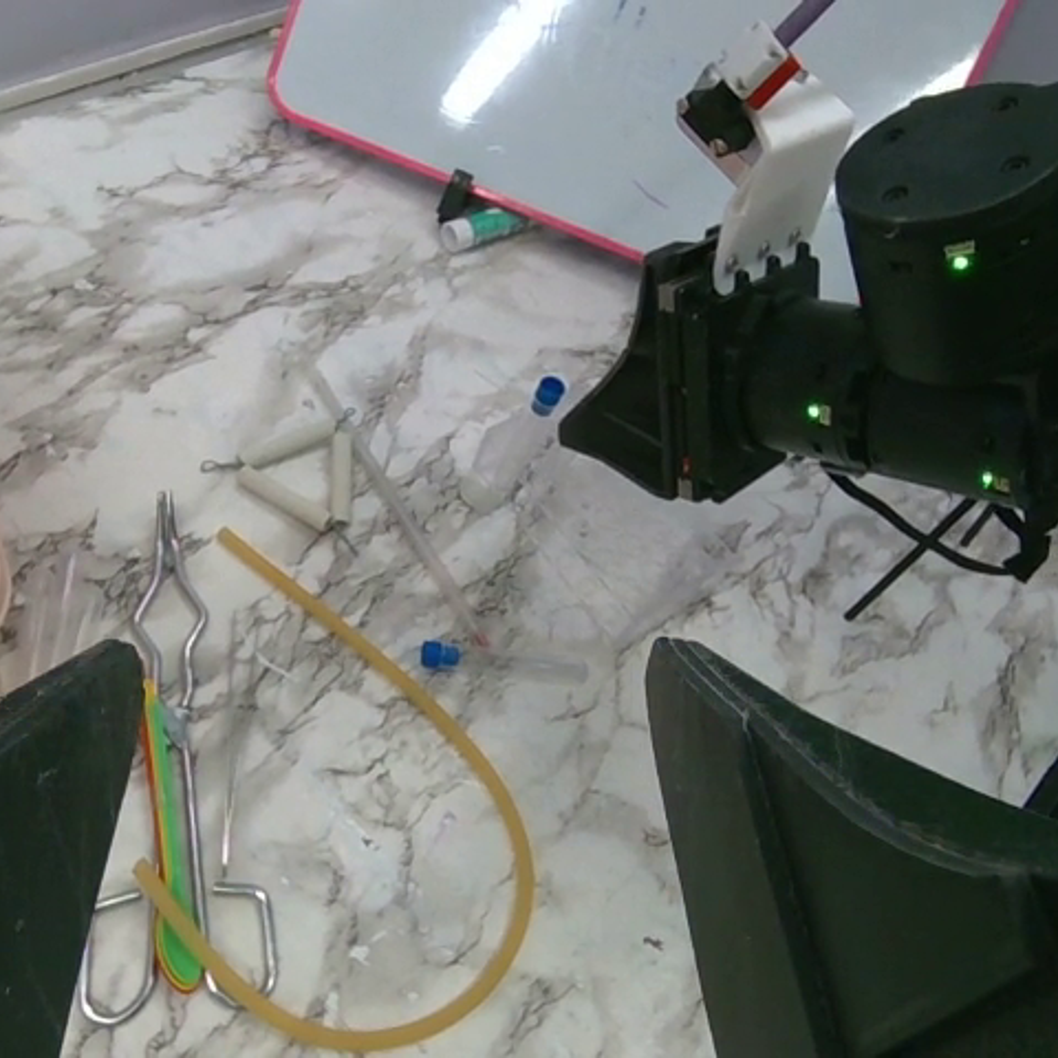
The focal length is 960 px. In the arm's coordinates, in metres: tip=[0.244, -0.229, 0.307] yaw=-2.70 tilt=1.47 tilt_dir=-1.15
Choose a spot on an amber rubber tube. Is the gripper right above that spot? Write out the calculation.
Amber rubber tube: pixel (179, 924)
Going straight down, the gripper lands at: (279, 979)
Offset right in the picture ≈ -0.041 m
Offset up in the picture ≈ 0.016 m
Picture right, in the arm's axes = (cos(yaw), sin(yaw)) = (cos(-2.70), sin(-2.70)) = (-0.904, -0.427)
Picture up, in the arm's axes = (-sin(yaw), cos(yaw)) = (0.427, -0.904)
Move = offset right × picture right + offset up × picture up = -0.041 × (-0.904, -0.427) + 0.016 × (0.427, -0.904) = (0.044, 0.003) m
New position = tip + move = (0.244, -0.229) + (0.044, 0.003) = (0.288, -0.226) m
Length of the move = √(0.044² + 0.003²) = 0.044 m
Lined up (within 0.02 m)? 0.044 ≥ 0.02, so no
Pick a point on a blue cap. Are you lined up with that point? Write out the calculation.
Blue cap: pixel (549, 391)
Going straight down, the gripper lands at: (279, 979)
Offset right in the picture ≈ 0.102 m
Offset up in the picture ≈ 0.254 m
Picture right, in the arm's axes = (cos(yaw), sin(yaw)) = (cos(-2.70), sin(-2.70)) = (-0.904, -0.427)
Picture up, in the arm's axes = (-sin(yaw), cos(yaw)) = (0.427, -0.904)
Move = offset right × picture right + offset up × picture up = 0.102 × (-0.904, -0.427) + 0.254 × (0.427, -0.904) = (0.016, -0.273) m
New position = tip + move = (0.244, -0.229) + (0.016, -0.273) = (0.260, -0.502) m
Length of the move = √(0.016² + (-0.273)²) = 0.273 m
Lined up (within 0.02 m)? 0.273 ≥ 0.02, so no
